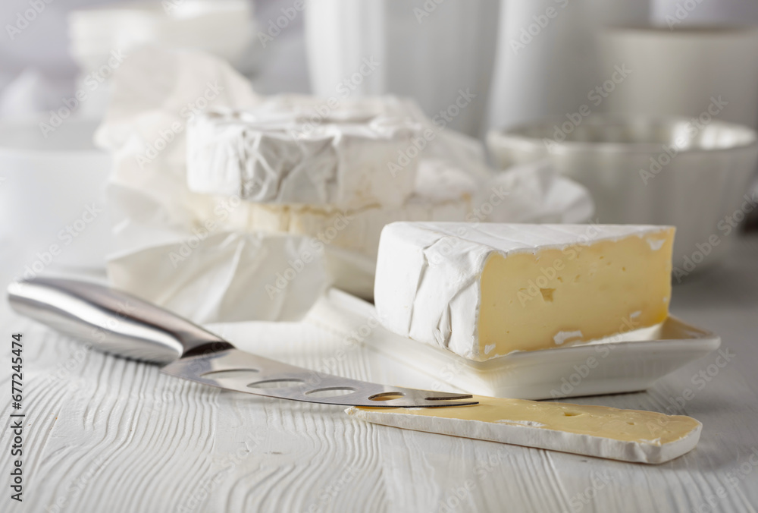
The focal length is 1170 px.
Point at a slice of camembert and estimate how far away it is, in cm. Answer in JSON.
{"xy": [552, 426], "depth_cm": 37.1}
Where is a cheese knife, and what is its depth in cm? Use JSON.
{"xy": [194, 349], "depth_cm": 42.8}
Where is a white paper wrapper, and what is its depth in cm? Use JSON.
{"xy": [274, 242], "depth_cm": 48.7}
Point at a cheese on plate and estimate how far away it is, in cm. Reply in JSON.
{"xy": [519, 284], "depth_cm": 40.2}
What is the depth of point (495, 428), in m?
0.375
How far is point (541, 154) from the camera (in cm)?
56.8
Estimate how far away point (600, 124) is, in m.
0.639
